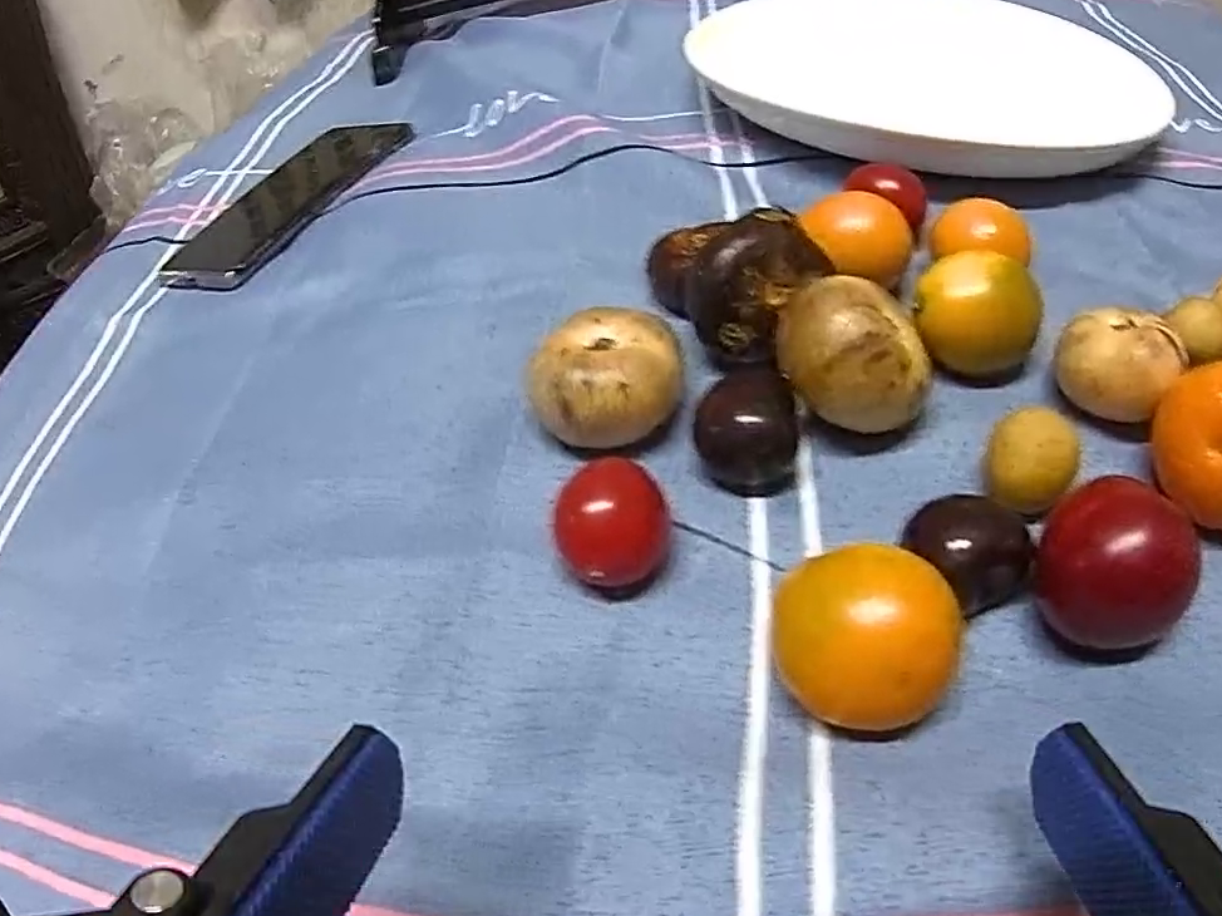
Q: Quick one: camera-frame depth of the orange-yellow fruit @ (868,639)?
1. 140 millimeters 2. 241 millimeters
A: 1. 140 millimeters
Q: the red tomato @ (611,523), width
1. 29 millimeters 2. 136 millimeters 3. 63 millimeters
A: 1. 29 millimeters
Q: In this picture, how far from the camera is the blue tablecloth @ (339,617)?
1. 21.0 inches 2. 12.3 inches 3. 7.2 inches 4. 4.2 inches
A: 3. 7.2 inches
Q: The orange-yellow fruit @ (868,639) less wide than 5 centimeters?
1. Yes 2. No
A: 1. Yes
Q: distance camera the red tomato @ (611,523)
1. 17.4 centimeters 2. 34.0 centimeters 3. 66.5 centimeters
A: 1. 17.4 centimeters
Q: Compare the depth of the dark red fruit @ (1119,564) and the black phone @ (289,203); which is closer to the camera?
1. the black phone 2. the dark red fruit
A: 2. the dark red fruit
